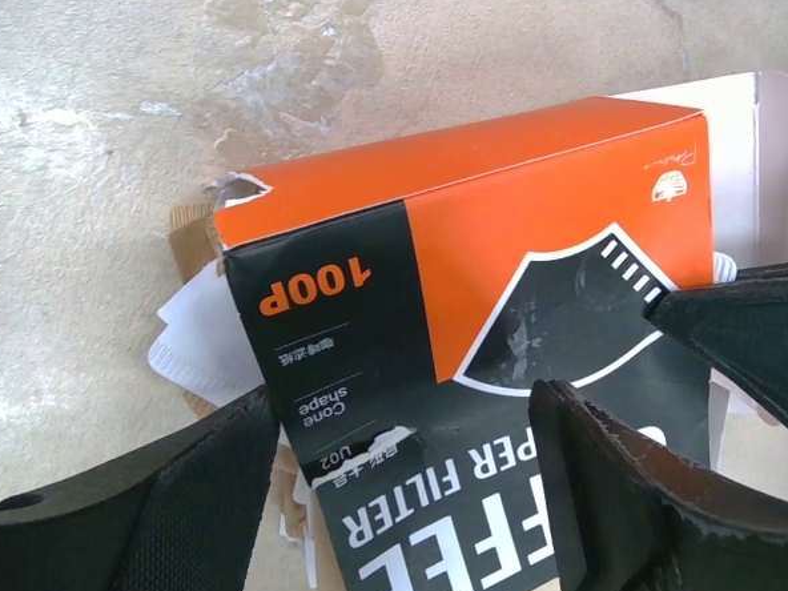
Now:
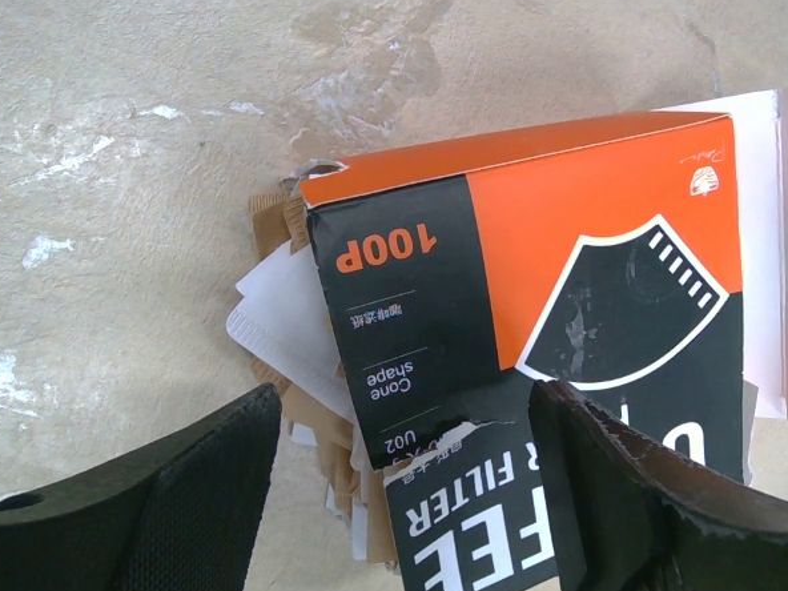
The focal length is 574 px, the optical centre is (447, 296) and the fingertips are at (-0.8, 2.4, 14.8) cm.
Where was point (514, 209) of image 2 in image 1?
[455, 233]
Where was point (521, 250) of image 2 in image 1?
[461, 272]
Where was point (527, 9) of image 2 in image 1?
out of view
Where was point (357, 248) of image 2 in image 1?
[282, 289]
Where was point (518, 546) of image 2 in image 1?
[475, 563]
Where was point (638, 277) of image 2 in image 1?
[588, 286]
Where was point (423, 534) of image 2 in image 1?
[366, 546]
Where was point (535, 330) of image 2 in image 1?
[475, 345]
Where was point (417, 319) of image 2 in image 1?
[350, 349]
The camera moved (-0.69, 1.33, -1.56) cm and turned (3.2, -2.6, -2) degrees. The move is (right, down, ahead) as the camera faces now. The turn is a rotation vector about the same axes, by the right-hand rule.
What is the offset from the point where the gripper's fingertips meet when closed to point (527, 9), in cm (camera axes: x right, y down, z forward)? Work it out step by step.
Match in image 1: out of view, so can't triangulate
Estimated depth ≈ 19.7 cm
Right of the camera = (x - centre x) * depth / focal length = (527 - 447) * 19.7 / 574 = 2.7 cm
Down from the camera = (y - centre y) * depth / focal length = (9 - 296) * 19.7 / 574 = -9.8 cm
Offset = (right, down, depth) - fingertips = (2.7, -9.8, 19.7) - (-0.8, 2.4, 14.8) = (3.5, -12.2, 4.9) cm
Would the fingertips close on that exact spot? no
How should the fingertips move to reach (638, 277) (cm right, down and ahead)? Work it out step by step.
Match in image 1: (588, 286)
Lens distortion: small
Corrected for the turn = (588, 286) rotated by (-3.2, 2.6, 2) degrees = (616, 324)
Shift in y = 324 - 277 = 47 px
Pixels from centre = 324 - 296 = 28 px
Depth = (focal length * move down - pixels from centre * move ahead) / shift = (574 * 1.33 - 28 * (-1.56)) / 47 = (763.42 - (-43.68)) / 47 = 807.1 / 47 = 17.2 cm
Right of the camera = (x - centre x) * depth / focal length = (638 - 447) * 17.2 / 574 = 5.7 cm
Down from the camera = (y - centre y) * depth / focal length = (277 - 296) * 17.2 / 574 = -0.6 cm
Offset = (right, down, depth) - fingertips = (5.7, -0.6, 17.2) - (-0.8, 2.4, 14.8) = (6.5, -3.0, 2.4) cm
Would the fingertips close on that exact spot? no
